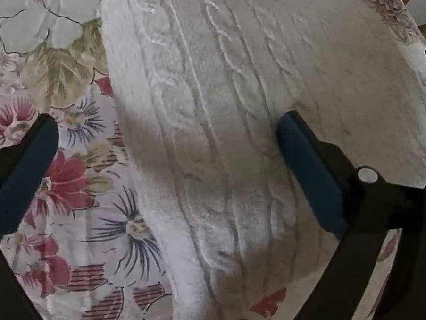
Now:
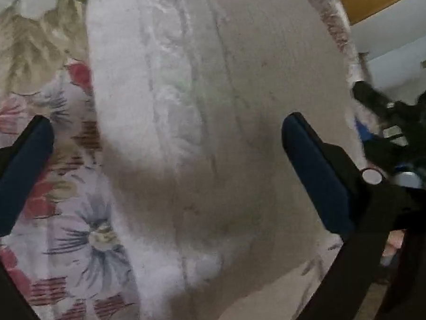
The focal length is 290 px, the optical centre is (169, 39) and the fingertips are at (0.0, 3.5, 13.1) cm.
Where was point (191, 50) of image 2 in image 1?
[181, 42]
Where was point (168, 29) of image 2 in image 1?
[157, 25]
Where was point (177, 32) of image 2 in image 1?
[165, 26]
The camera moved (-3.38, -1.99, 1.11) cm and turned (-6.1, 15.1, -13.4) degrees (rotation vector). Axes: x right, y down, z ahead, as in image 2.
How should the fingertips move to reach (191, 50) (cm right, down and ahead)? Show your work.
Same point in image 1: (181, 42)
Lens distortion: small
Without the rotation = (181, 42) rotated by (6.1, -15.1, 13.4) degrees = (107, 4)
Disparity in x = 107 - 191 = -84 px
Pixels from centre = 107 - 169 = -62 px
Depth = (focal length * move right - pixels from centre * move ahead) / disparity = (290 * (-3.38) - (-62) * 1.11) / (-84) = (-980.2 - (-68.82)) / (-84) = -911.38 / (-84) = 10.8 cm
Right of the camera = (x - centre x) * depth / focal length = (191 - 169) * 10.8 / 290 = 0.8 cm
Down from the camera = (y - centre y) * depth / focal length = (50 - 39) * 10.8 / 290 = 0.4 cm
From the fingertips = (right, down, depth) - fingertips = (0.8, 0.4, 10.8) - (0.0, 3.5, 13.1) = (0.8, -3.1, -2.3) cm
Between the fingers? no
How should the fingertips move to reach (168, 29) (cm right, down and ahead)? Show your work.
Same point in image 1: (157, 25)
Lens distortion: small
Without the rotation = (157, 25) rotated by (6.1, -15.1, 13.4) degrees = (85, -19)
Disparity in x = 85 - 168 = -83 px
Pixels from centre = 85 - 169 = -84 px
Depth = (focal length * move right - pixels from centre * move ahead) / disparity = (290 * (-3.38) - (-84) * 1.11) / (-83) = (-980.2 - (-93.24)) / (-83) = -886.96 / (-83) = 10.7 cm
Right of the camera = (x - centre x) * depth / focal length = (168 - 169) * 10.7 / 290 = 0.0 cm
Down from the camera = (y - centre y) * depth / focal length = (29 - 39) * 10.7 / 290 = -0.4 cm
From the fingertips = (right, down, depth) - fingertips = (0.0, -0.4, 10.7) - (0.0, 3.5, 13.1) = (0.0, -3.9, -2.4) cm
Between the fingers? no
